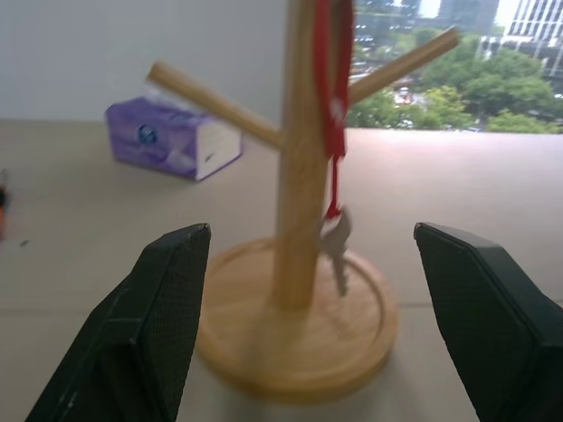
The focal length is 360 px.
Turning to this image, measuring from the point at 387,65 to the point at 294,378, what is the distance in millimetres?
161

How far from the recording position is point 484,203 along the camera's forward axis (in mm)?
404

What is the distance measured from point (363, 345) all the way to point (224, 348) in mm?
79

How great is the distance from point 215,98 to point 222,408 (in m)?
0.147

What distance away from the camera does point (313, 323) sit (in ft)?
0.710

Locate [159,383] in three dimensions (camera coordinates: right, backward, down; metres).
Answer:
(-0.022, -0.065, 0.032)

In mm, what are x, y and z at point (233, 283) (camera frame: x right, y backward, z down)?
(-32, -243, 50)

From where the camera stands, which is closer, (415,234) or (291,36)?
(415,234)

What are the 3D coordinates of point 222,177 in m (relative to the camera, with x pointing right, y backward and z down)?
(-0.072, -0.438, -0.042)

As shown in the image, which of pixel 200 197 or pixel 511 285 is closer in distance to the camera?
pixel 511 285

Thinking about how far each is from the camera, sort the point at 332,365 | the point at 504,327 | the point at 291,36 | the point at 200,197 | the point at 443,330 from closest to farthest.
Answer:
the point at 504,327, the point at 443,330, the point at 291,36, the point at 332,365, the point at 200,197

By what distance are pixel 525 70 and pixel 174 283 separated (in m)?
1.350

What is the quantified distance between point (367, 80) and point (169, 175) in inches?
12.31

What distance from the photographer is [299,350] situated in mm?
198

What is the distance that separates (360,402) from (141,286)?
15.9cm

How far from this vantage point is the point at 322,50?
14.0 centimetres

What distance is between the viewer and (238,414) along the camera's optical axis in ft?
0.562

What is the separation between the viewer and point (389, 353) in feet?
0.700

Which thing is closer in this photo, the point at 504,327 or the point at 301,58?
the point at 504,327

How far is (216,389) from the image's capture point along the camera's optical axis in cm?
18.3

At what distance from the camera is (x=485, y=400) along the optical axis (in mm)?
71

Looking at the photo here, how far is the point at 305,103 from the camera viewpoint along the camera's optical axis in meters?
0.159

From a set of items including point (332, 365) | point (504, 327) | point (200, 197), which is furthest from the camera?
point (200, 197)
